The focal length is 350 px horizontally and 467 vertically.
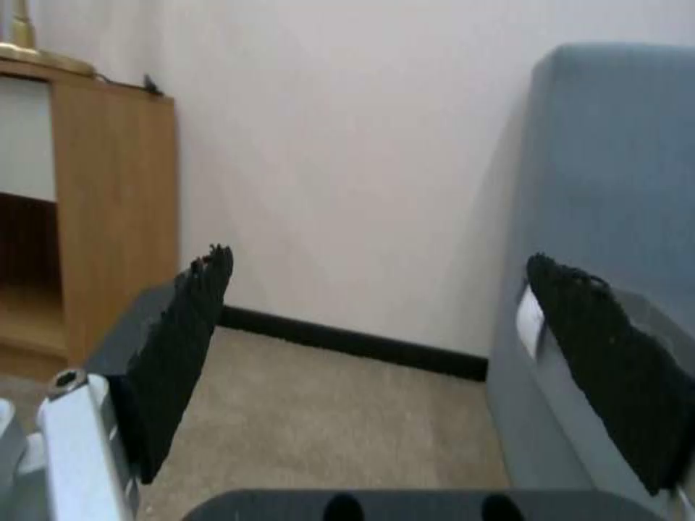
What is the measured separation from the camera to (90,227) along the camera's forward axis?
66.5 centimetres

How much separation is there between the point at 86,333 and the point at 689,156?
43.44 inches

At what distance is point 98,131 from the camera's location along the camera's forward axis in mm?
664

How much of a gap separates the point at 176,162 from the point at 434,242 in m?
0.67

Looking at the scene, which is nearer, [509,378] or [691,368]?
[691,368]

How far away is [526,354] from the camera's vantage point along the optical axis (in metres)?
0.55

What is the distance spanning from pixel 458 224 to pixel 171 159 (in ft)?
2.36

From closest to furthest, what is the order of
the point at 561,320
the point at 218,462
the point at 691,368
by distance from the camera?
the point at 691,368
the point at 561,320
the point at 218,462

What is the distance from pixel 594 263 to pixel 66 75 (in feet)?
3.09

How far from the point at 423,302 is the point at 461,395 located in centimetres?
18.6

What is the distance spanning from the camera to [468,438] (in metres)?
0.70

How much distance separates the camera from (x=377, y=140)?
0.84 m

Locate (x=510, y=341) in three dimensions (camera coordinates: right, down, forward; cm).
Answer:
(30.7, 11.2, 66.2)

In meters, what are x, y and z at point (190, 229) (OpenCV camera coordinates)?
(-0.422, -0.065, 0.945)

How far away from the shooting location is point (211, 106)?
888 millimetres

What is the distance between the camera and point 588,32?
728mm

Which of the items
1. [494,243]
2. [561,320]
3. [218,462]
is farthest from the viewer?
[494,243]

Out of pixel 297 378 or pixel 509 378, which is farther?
pixel 297 378

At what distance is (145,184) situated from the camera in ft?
2.62

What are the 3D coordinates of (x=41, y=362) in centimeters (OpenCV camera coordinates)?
(-59.6, 14.7, 68.5)

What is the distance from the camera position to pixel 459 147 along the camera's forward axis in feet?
2.66

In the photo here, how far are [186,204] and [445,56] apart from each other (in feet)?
2.31
